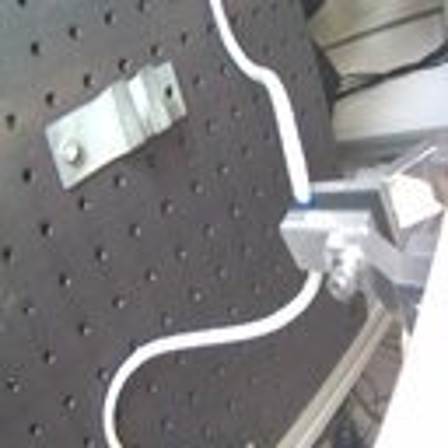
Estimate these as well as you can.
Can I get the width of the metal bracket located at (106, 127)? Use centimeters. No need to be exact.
Around 3 cm, I'd say.

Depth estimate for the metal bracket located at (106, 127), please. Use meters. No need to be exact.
Estimated at 0.21 m.

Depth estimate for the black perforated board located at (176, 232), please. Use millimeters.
Approximately 243 mm.

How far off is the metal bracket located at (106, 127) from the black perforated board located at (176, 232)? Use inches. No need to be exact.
It's about 3 in.

